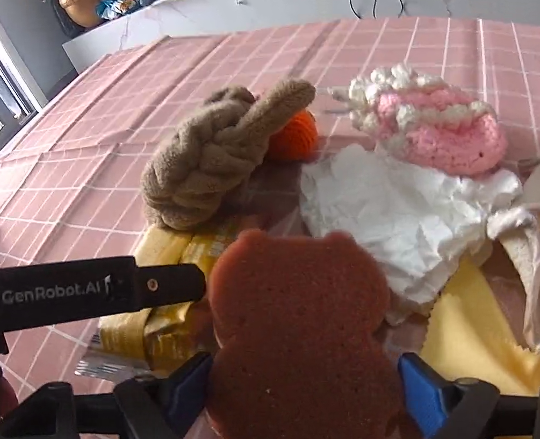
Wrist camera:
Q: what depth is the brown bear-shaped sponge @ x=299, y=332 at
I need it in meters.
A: about 0.134 meters
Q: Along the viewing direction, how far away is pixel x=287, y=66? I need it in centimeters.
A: about 42.4 centimeters
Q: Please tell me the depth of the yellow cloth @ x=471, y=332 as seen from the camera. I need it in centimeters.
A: about 14.9 centimeters
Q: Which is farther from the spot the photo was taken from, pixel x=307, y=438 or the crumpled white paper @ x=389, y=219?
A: the crumpled white paper @ x=389, y=219
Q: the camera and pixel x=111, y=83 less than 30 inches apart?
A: yes
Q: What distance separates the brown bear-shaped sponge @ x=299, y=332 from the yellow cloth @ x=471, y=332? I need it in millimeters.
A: about 77 millimeters
